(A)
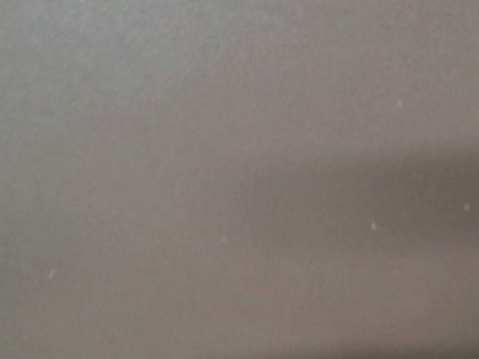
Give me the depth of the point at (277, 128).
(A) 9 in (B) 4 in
A
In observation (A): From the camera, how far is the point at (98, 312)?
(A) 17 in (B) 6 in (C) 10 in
C
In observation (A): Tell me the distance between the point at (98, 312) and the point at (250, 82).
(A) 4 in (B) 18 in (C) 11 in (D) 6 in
A
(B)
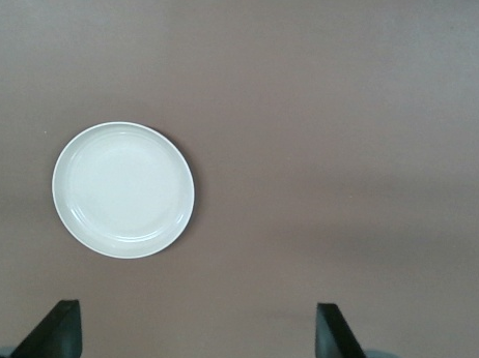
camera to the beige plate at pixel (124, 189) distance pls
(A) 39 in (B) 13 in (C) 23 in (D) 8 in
C
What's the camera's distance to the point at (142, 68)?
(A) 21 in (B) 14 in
A
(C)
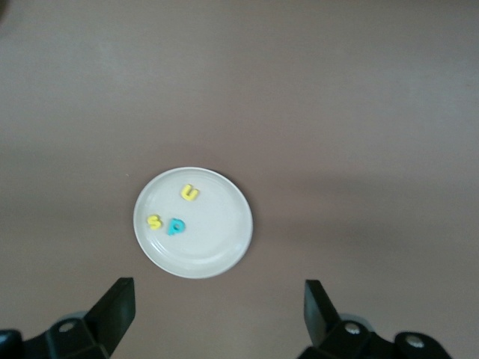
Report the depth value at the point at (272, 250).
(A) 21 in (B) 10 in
A
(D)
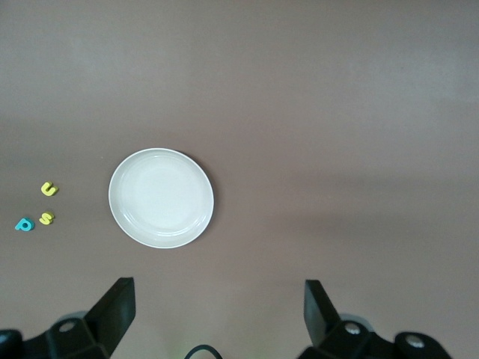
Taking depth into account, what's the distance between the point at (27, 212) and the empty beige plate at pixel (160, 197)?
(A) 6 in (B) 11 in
B
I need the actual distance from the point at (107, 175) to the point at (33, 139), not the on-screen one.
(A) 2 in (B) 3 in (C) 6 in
C
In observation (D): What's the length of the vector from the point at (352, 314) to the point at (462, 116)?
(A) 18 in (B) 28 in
A
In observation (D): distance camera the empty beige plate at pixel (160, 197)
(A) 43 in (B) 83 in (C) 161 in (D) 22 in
D
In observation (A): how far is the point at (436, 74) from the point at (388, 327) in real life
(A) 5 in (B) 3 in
B
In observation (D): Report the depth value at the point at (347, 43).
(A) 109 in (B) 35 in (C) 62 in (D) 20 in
D
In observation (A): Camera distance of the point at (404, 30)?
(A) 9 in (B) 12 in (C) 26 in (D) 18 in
A
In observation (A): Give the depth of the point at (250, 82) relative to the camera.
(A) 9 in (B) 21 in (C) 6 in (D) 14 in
A
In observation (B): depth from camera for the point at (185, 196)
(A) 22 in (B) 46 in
A
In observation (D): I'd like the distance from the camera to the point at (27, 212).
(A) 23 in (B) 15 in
A
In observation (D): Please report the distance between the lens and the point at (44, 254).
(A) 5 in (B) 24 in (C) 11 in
B
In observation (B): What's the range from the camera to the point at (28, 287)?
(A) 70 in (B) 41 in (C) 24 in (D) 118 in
C
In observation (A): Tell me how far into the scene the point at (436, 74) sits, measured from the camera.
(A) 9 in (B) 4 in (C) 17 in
A
